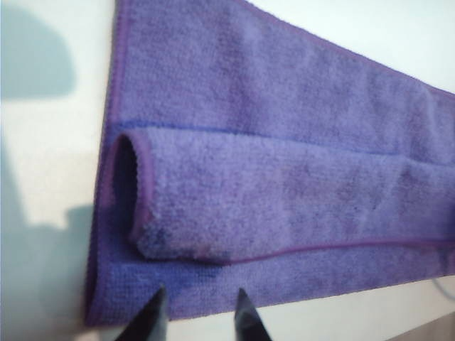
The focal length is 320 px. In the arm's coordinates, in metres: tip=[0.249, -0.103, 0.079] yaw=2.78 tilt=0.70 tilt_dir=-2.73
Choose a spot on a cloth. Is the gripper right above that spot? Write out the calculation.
Cloth: pixel (277, 166)
Going straight down, the gripper lands at: (155, 259)
Gap right in the picture ≈ 0.056 m
Gap up in the picture ≈ 0.038 m
Picture right, in the arm's axes = (cos(yaw), sin(yaw)) = (cos(2.78), sin(2.78)) = (-0.935, 0.354)
Picture up, in the arm's axes = (-sin(yaw), cos(yaw)) = (-0.354, -0.935)
Move = gap right × picture right + gap up × picture up = 0.056 × (-0.935, 0.354) + 0.038 × (-0.354, -0.935) = (-0.066, -0.016) m
Goal = tip + move = (0.249, -0.103) + (-0.066, -0.016) = (0.183, -0.119) m
Length of the move = √((-0.066)² + (-0.016)²) = 0.068 m
Lined up (within 0.02 m)? 0.068 ≥ 0.02, so no
